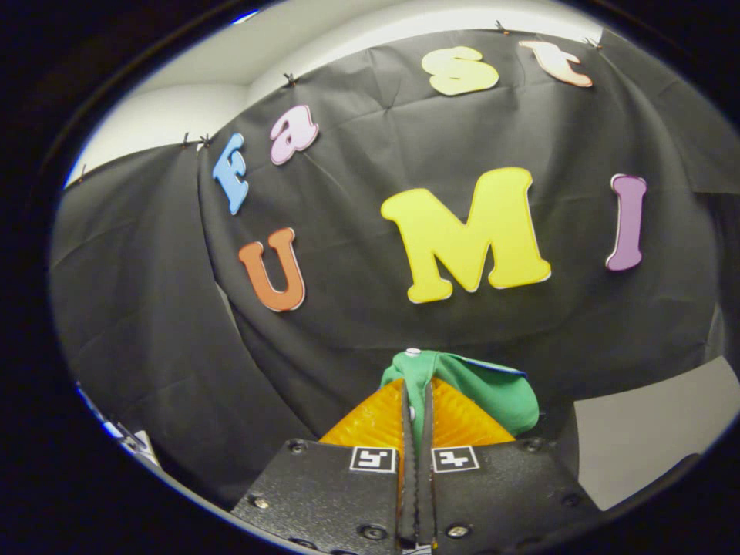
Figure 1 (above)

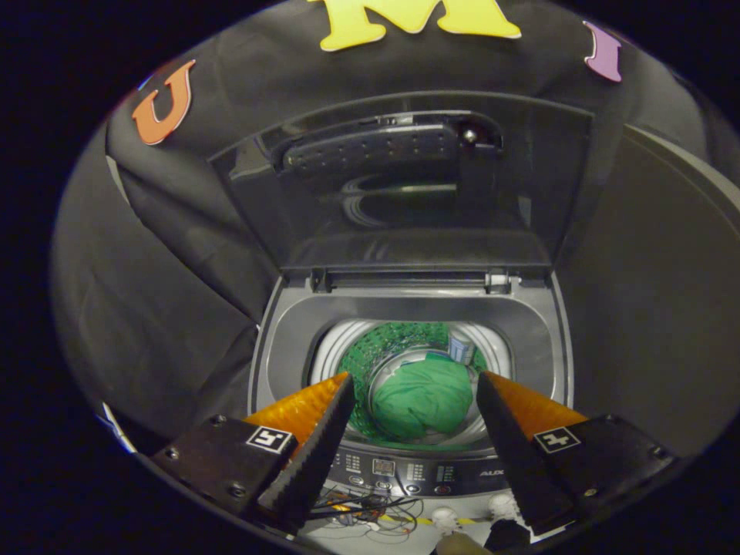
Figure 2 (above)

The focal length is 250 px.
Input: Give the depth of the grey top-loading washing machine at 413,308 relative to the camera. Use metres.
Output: 0.313 m
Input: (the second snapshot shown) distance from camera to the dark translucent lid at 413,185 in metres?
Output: 0.202 m
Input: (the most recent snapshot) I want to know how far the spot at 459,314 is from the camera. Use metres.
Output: 0.307 m
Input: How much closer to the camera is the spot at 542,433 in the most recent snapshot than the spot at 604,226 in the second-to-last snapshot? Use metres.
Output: 0.316 m
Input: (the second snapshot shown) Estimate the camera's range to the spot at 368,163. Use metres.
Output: 0.189 m
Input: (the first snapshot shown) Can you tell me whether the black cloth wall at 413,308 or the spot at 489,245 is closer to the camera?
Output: the spot at 489,245
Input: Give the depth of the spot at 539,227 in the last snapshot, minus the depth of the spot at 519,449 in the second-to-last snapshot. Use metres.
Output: 0.147 m
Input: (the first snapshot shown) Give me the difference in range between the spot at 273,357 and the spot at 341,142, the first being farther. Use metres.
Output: 0.367 m
